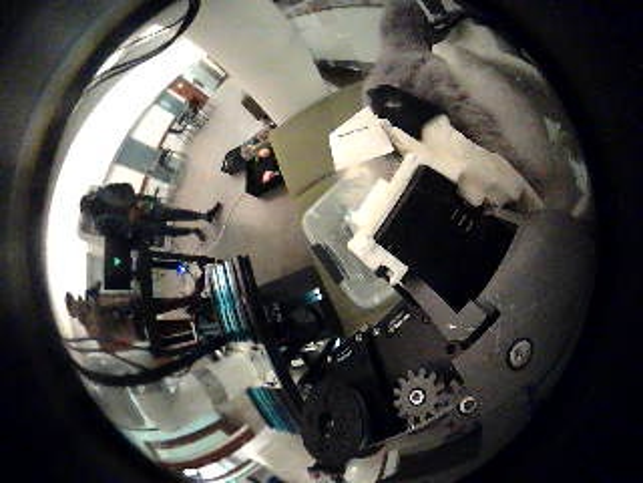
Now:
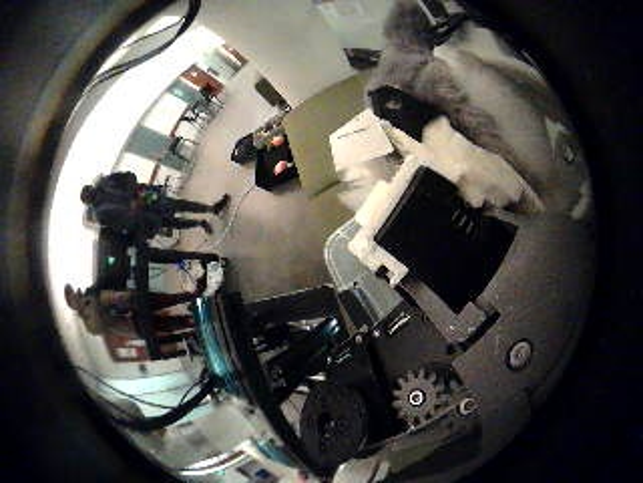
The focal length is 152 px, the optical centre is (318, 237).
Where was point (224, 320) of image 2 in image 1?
[238, 275]
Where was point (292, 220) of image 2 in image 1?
[280, 222]
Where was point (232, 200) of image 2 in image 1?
[223, 208]
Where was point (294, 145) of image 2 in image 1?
[280, 157]
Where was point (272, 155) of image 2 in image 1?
[260, 166]
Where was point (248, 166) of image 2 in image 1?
[237, 176]
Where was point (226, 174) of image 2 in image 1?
[215, 184]
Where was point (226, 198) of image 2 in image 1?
[218, 206]
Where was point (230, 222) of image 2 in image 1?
[222, 229]
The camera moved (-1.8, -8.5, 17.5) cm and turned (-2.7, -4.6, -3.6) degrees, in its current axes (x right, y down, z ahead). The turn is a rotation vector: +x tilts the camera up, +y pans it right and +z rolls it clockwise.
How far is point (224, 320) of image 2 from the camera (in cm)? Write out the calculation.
Same point in image 1: (238, 275)
Lens distortion: too large to triangulate
Depth by eye ≈ 23.5 cm
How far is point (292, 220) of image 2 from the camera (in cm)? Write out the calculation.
Same point in image 1: (280, 222)
Lens distortion: small
Without the rotation = (280, 222) rotated by (2.7, 4.6, 3.6) degrees = (294, 213)
Parallax in y = 213 − 220 = -7 px, too small to triangulate
Depth by eye ≈ 116.9 cm
